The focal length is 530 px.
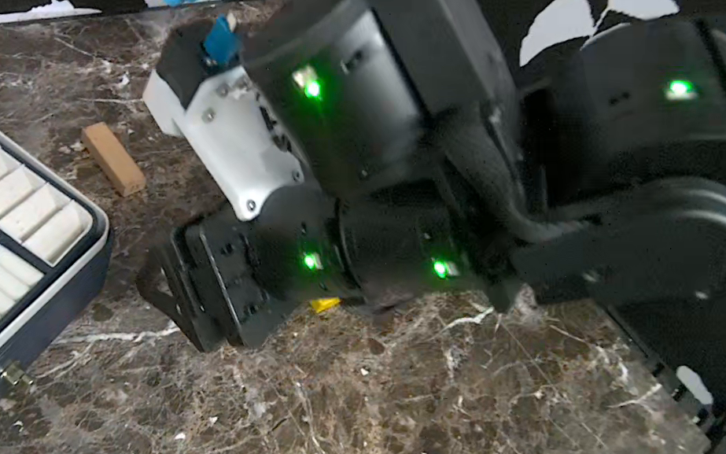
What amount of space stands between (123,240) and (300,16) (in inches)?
13.00

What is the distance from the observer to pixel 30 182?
0.340m

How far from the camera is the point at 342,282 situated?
9.17 inches

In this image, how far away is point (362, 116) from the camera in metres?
0.179

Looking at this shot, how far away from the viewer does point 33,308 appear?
0.948 feet

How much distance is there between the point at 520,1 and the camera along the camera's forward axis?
2.524 feet

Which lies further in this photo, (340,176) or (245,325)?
(245,325)

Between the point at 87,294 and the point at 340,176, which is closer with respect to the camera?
the point at 340,176

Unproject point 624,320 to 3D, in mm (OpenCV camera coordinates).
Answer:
(308, 115, 763)

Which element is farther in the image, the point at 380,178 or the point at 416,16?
the point at 380,178

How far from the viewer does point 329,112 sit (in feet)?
0.584

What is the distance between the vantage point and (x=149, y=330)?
1.299 ft

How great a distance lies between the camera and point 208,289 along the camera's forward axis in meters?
0.250

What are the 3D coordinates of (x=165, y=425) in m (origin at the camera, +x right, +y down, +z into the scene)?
(-0.144, 0.137, 0.358)

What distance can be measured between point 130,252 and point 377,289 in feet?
0.947

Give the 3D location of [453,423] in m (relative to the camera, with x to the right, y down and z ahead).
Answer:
(0.075, 0.165, 0.492)

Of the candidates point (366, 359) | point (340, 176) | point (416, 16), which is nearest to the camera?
point (416, 16)

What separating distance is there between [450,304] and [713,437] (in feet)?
1.053

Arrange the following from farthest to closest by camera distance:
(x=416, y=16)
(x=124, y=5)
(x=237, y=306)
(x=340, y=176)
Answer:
1. (x=124, y=5)
2. (x=237, y=306)
3. (x=340, y=176)
4. (x=416, y=16)

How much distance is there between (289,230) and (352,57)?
0.282ft

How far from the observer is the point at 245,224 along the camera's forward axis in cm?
25.0

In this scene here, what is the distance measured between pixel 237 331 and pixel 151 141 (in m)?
0.327
